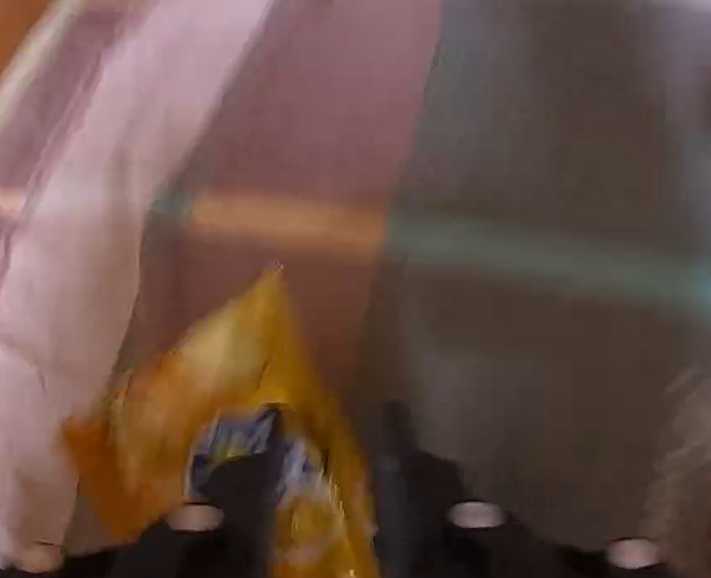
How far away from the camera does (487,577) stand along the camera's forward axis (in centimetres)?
6.6

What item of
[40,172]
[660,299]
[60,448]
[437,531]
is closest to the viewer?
[437,531]

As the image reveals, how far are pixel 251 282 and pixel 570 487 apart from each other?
0.142 metres

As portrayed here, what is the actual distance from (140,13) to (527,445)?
1.297 feet

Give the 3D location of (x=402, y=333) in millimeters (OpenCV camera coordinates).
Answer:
(16, 15, 177)

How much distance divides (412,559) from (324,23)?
0.256m

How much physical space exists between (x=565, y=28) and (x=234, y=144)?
0.166 metres

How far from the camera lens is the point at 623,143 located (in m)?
0.170

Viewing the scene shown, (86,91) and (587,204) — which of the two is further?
(86,91)

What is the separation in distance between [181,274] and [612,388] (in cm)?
18.1

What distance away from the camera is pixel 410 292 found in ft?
0.596

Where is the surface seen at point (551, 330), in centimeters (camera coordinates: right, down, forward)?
(6.3, 1.3, 15.9)

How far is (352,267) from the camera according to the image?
194mm

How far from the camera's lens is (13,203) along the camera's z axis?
12.36 inches

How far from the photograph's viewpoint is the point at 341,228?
20.1 centimetres

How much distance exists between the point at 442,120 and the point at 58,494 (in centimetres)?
24.9

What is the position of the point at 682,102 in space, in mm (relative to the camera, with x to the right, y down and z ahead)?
(130, -73, 165)

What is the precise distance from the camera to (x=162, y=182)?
0.826ft

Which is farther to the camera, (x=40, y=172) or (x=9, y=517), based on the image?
(x=40, y=172)

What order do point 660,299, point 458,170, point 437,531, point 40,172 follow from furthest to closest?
point 40,172, point 458,170, point 660,299, point 437,531

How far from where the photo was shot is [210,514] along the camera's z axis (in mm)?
80

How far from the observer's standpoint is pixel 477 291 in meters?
0.173
